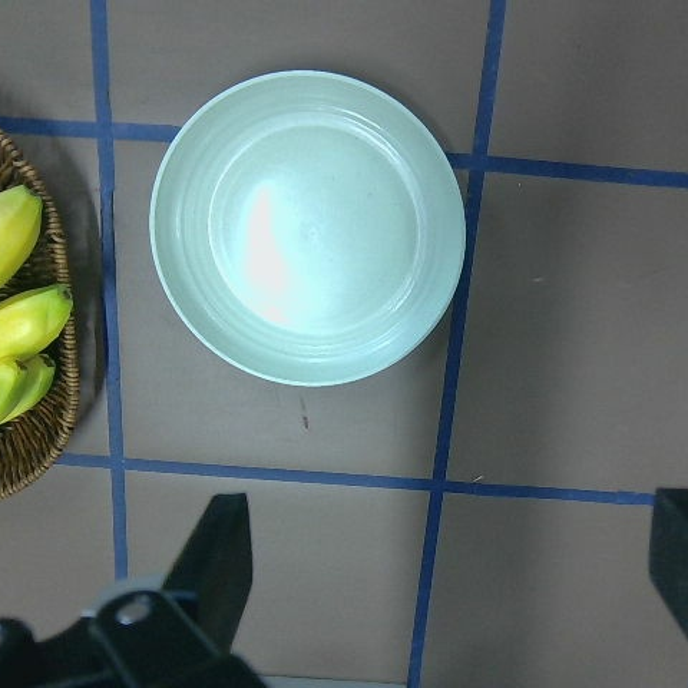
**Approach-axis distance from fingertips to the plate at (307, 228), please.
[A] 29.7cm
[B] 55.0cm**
A

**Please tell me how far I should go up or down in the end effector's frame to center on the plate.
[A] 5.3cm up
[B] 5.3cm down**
A

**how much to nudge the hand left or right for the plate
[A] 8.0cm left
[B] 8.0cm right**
A

